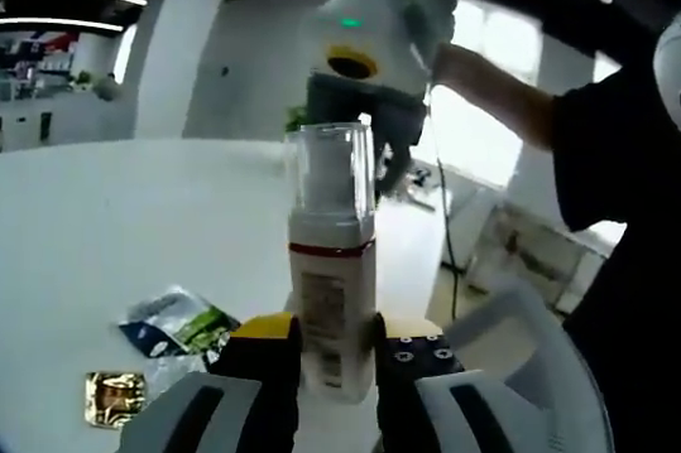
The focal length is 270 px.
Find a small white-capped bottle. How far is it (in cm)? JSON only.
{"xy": [332, 244], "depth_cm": 8.1}
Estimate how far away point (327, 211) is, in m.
0.080
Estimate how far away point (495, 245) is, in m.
1.944
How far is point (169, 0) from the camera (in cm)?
165.4
